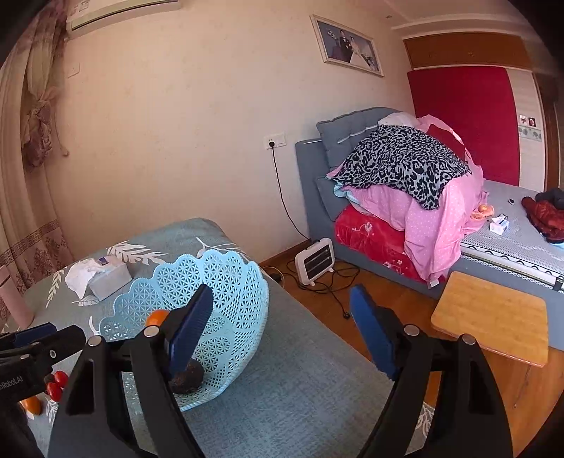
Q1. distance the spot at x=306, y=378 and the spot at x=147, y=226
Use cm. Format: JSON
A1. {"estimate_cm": 128.2}

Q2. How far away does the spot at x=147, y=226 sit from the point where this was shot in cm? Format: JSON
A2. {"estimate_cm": 113.0}

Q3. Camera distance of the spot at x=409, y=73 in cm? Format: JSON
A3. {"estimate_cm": 231.9}

